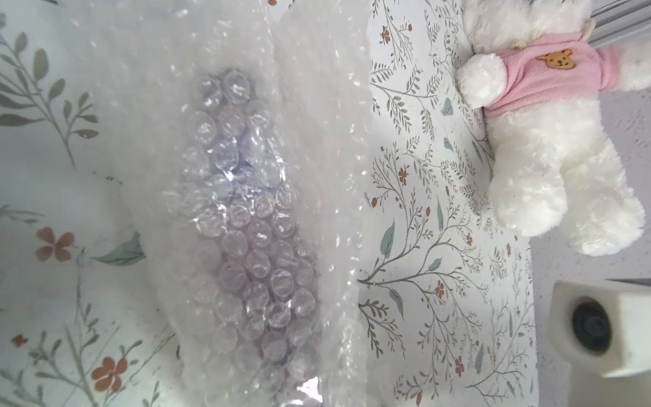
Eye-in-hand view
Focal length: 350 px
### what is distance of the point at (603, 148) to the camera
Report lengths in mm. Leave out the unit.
422

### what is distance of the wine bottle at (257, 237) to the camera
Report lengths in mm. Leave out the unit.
119

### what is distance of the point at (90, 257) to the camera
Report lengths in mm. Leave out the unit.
122

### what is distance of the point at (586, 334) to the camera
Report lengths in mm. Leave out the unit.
138

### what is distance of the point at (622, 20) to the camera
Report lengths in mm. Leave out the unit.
593

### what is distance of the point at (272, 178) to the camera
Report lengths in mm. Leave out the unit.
126

